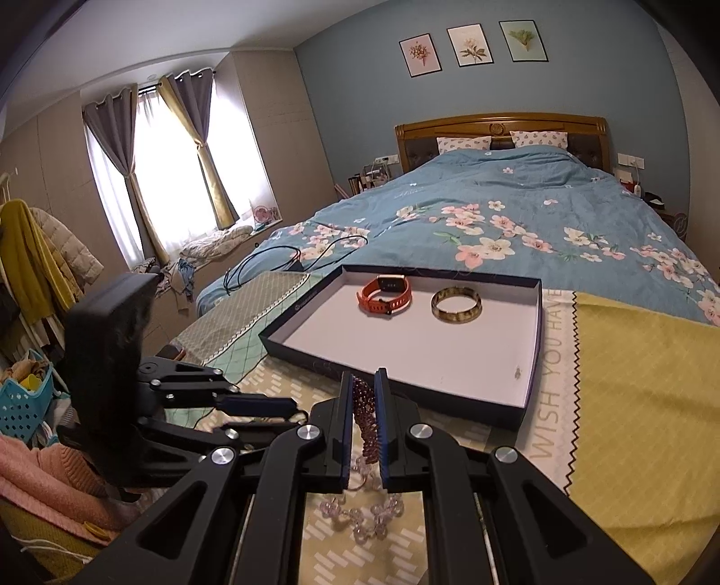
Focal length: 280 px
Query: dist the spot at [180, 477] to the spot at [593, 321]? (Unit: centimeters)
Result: About 39 cm.
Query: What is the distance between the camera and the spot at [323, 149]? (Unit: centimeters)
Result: About 269 cm.
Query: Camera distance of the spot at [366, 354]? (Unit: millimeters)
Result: About 296 mm.
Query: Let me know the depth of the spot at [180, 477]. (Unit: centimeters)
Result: About 10 cm.
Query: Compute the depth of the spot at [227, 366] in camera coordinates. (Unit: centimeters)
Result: About 34 cm.
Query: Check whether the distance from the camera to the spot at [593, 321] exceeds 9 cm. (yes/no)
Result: Yes.
